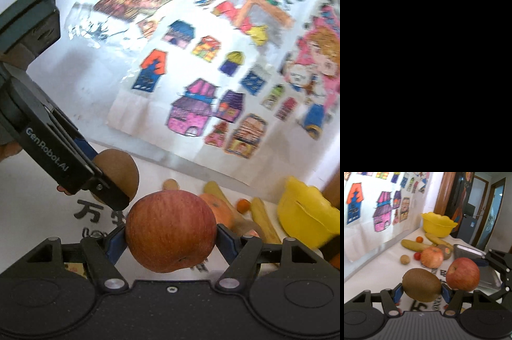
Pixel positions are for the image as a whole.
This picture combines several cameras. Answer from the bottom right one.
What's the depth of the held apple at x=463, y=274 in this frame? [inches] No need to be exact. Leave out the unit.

6

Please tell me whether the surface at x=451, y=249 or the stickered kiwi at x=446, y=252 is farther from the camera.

surface at x=451, y=249

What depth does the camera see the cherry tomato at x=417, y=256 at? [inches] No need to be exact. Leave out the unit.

11

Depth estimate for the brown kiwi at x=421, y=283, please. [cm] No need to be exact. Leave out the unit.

12

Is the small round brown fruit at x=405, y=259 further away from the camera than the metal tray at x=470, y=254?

no

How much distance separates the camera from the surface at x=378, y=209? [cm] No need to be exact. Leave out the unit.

19

